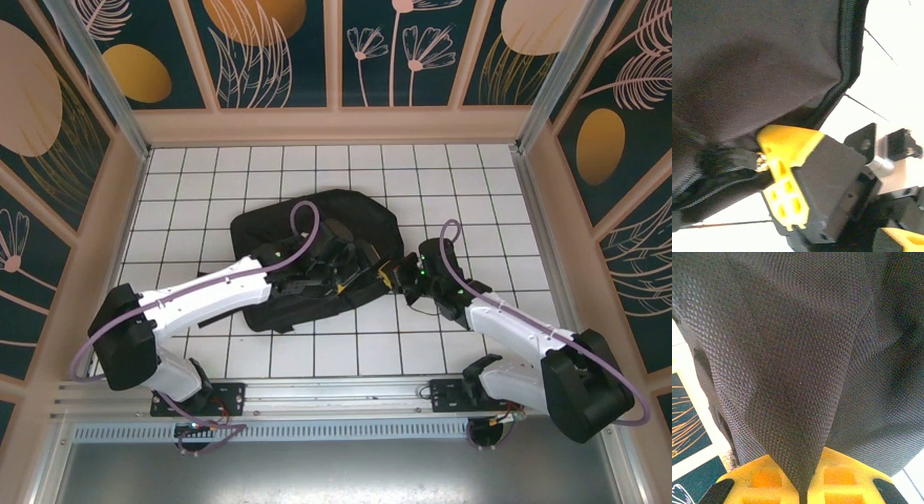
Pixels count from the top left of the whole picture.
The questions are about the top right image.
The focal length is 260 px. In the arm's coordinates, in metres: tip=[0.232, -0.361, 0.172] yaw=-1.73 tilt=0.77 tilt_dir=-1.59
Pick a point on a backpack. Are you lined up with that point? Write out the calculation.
Backpack: at (687, 69)
Spot straight below the gripper: (684, 178)
Error right in the image ≈ 0.021 m
Error up in the image ≈ 0.052 m
Image right, in the arm's axes = (cos(yaw), sin(yaw)) = (cos(-1.73), sin(-1.73)) = (-0.159, -0.987)
Image up, in the arm's axes = (-sin(yaw), cos(yaw)) = (0.987, -0.159)
Move = error right × image right + error up × image up = 0.021 × (-0.159, -0.987) + 0.052 × (0.987, -0.159) = (0.048, -0.029) m
Target = tip + move = (0.232, -0.361) + (0.048, -0.029) = (0.280, -0.390) m
Distance to move = √(0.048² + (-0.029)²) = 0.056 m
Lined up (within 0.02 m)? 0.056 ≥ 0.02, so no
